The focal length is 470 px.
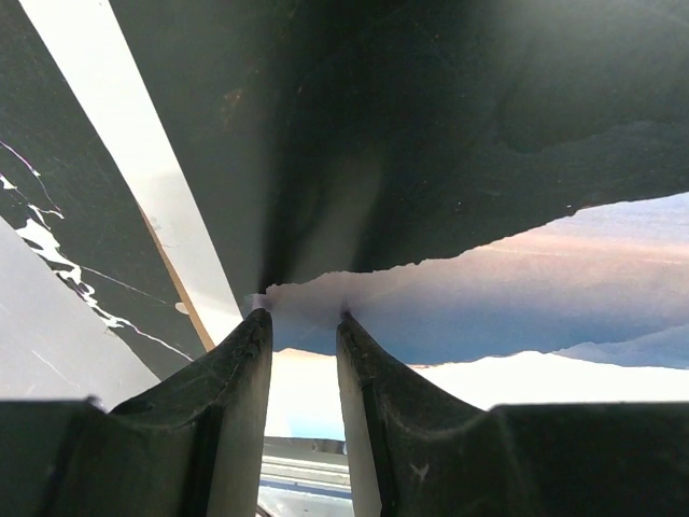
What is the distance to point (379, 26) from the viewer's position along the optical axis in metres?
0.077

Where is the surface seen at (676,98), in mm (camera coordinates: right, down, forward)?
(55, -26, 81)

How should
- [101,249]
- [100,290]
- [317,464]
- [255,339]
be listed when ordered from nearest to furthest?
[255,339] < [101,249] < [100,290] < [317,464]

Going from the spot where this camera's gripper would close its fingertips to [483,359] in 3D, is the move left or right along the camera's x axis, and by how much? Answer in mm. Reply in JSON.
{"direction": "right", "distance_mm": 59}

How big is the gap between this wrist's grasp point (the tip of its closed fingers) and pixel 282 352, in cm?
2.9

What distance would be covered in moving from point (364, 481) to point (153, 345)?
0.140 metres

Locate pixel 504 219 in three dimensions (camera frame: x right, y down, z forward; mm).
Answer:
(35, -9, 106)

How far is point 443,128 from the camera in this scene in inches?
3.55

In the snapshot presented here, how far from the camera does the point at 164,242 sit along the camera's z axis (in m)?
0.132

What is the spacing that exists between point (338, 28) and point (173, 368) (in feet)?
0.571

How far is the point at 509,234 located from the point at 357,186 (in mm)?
37

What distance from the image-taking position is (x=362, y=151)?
0.097m

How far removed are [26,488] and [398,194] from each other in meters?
0.088

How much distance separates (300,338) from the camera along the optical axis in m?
0.163

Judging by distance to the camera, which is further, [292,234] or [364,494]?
[292,234]

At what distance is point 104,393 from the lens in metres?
0.227

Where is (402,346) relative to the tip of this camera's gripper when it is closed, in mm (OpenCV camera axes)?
(32, 10, 8)

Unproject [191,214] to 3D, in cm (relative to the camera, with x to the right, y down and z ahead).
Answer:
(-4.1, -1.1, 12.0)

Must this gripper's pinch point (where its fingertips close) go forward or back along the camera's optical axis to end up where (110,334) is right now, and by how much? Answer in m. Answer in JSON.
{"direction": "forward", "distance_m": 0.041}

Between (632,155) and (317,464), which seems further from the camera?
(317,464)

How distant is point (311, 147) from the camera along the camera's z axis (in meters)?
0.098

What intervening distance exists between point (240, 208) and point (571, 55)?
0.076 m

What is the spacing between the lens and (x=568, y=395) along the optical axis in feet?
0.542

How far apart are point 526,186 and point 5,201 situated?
0.142 m

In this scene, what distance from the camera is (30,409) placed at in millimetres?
31

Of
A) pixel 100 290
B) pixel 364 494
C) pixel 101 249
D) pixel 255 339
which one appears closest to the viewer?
pixel 364 494

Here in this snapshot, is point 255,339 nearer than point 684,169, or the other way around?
point 684,169
